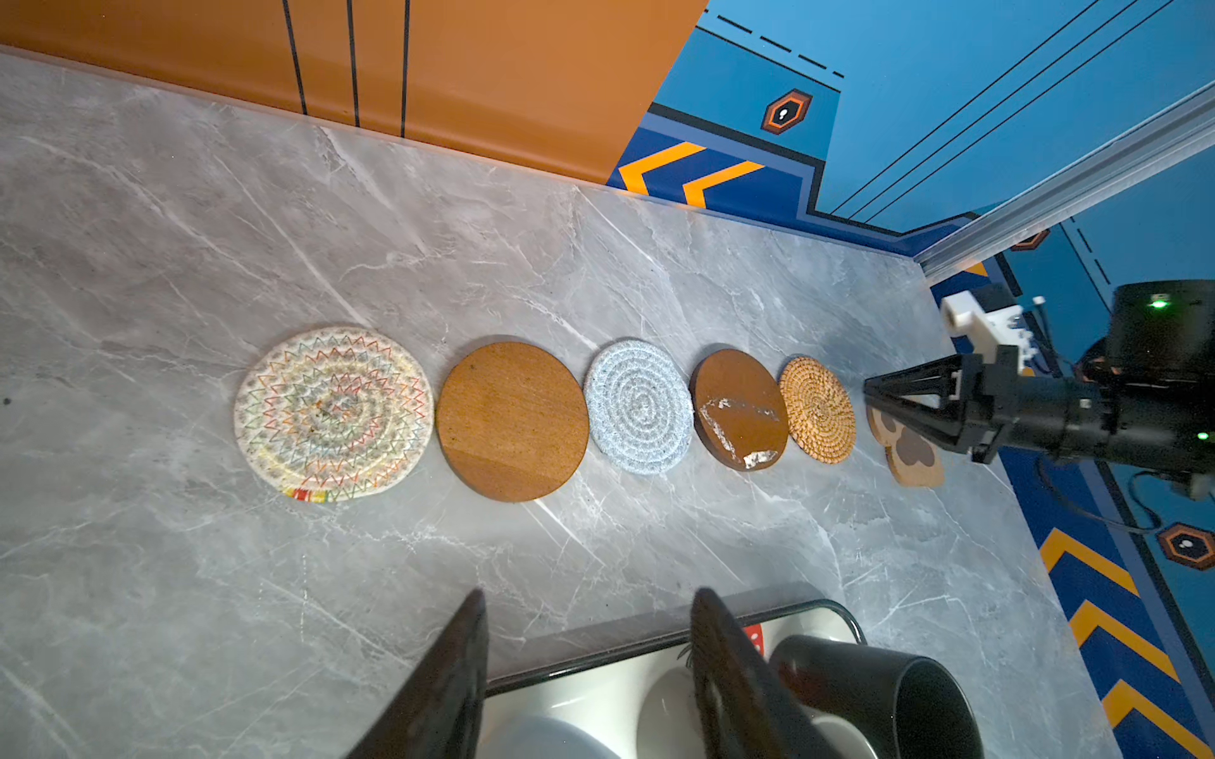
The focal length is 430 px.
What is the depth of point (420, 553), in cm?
26.2
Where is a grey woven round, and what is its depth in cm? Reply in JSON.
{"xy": [638, 399], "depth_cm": 35.6}
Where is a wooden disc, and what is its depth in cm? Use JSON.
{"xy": [512, 422], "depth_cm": 30.1}
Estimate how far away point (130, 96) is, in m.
0.280
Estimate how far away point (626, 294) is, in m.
0.399
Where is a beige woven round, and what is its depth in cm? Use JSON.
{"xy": [816, 401], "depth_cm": 44.9}
